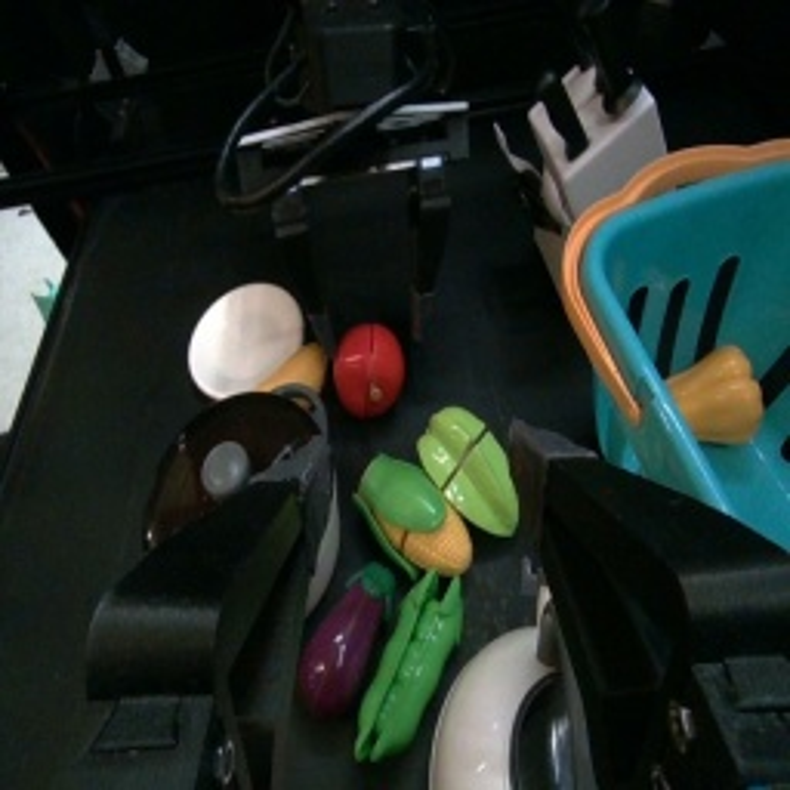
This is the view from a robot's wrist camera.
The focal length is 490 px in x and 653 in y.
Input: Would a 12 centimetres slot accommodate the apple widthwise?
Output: yes
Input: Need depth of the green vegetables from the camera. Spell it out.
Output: thirty-one centimetres
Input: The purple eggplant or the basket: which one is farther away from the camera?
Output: the basket
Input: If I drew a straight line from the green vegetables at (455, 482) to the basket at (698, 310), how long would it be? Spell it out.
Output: nineteen centimetres
